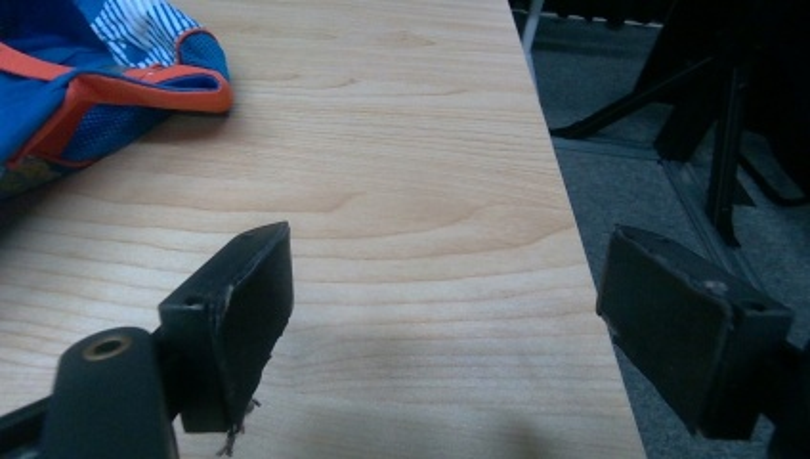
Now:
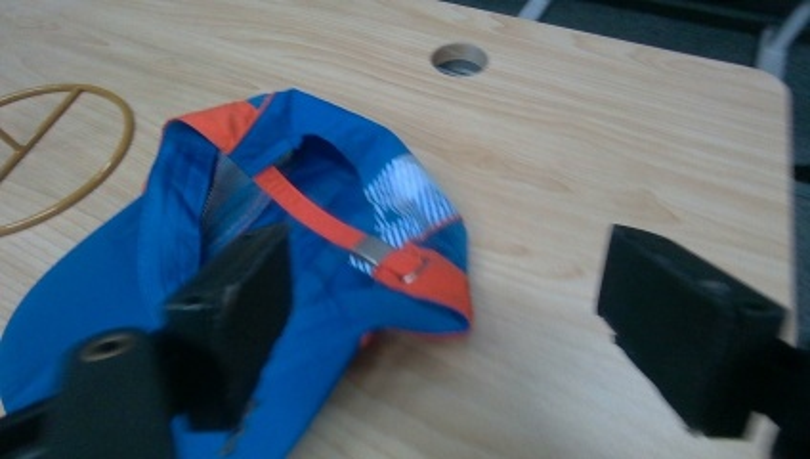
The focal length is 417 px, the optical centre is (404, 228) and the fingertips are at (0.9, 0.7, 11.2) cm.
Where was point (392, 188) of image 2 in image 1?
[122, 10]
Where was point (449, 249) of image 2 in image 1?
[206, 63]
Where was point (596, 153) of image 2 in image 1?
[357, 15]
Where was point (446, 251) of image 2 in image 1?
[202, 65]
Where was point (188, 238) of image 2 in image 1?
out of view
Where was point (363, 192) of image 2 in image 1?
[92, 28]
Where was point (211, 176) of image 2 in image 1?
out of view
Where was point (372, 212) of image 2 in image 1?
[110, 54]
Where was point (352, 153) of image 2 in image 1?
out of view
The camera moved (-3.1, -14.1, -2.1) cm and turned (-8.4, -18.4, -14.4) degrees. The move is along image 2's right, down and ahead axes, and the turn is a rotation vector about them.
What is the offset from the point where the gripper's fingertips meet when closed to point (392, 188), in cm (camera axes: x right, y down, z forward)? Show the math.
In image 1: (122, 10)
Lens distortion: small
Without the rotation = (122, 10) rotated by (8.4, 18.4, 14.4) degrees = (333, -86)
Shift in y = -86 - 188 = -274 px
Pixels from centre = -86 - 228 = -314 px
Depth = (focal length * move down - pixels from centre * move ahead) / shift = (417 * (-14.1) - (-314) * (-2.1)) / (-274) = (-5879.7 - 659.4) / (-274) = -6539.1 / (-274) = 23.9 cm
Right of the camera = (x - centre x) * depth / focal length = (392 - 404) * 23.9 / 417 = -0.7 cm
Down from the camera = (y - centre y) * depth / focal length = (188 - 228) * 23.9 / 417 = -2.3 cm
Offset = (right, down, depth) - fingertips = (-0.7, -2.3, 23.9) - (0.9, 0.7, 11.2) = (-1.6, -3.0, 12.7) cm
Is that point where the fingertips would close? no
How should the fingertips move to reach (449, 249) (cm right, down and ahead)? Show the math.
In image 1: (206, 63)
Lens distortion: small
Without the rotation = (206, 63) rotated by (8.4, 18.4, 14.4) degrees = (396, -24)
Shift in y = -24 - 249 = -273 px
Pixels from centre = -24 - 228 = -252 px
Depth = (focal length * move down - pixels from centre * move ahead) / shift = (417 * (-14.1) - (-252) * (-2.1)) / (-273) = (-5879.7 - 529.2) / (-273) = -6408.9 / (-273) = 23.5 cm
Right of the camera = (x - centre x) * depth / focal length = (449 - 404) * 23.5 / 417 = 2.5 cm
Down from the camera = (y - centre y) * depth / focal length = (249 - 228) * 23.5 / 417 = 1.2 cm
Offset = (right, down, depth) - fingertips = (2.5, 1.2, 23.5) - (0.9, 0.7, 11.2) = (1.6, 0.5, 12.3) cm
Is that point where the fingertips would close? no
